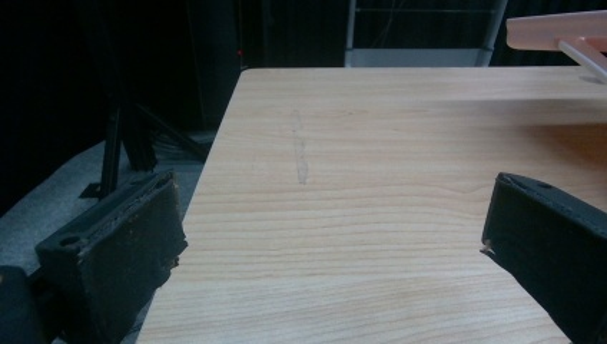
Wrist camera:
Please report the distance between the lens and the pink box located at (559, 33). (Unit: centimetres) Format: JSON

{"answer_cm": 23.8}

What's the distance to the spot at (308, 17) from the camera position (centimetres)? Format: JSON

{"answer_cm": 107.7}

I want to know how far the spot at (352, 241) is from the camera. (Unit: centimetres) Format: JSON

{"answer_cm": 18.8}

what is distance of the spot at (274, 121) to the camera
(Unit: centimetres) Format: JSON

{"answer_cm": 32.4}

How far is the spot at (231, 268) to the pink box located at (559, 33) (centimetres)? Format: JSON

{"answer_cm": 29.4}

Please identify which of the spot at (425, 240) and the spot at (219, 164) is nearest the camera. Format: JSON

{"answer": "spot at (425, 240)"}

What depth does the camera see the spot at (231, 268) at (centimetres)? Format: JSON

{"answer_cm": 17.1}

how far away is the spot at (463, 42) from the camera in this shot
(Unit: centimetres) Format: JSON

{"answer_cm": 113.6}

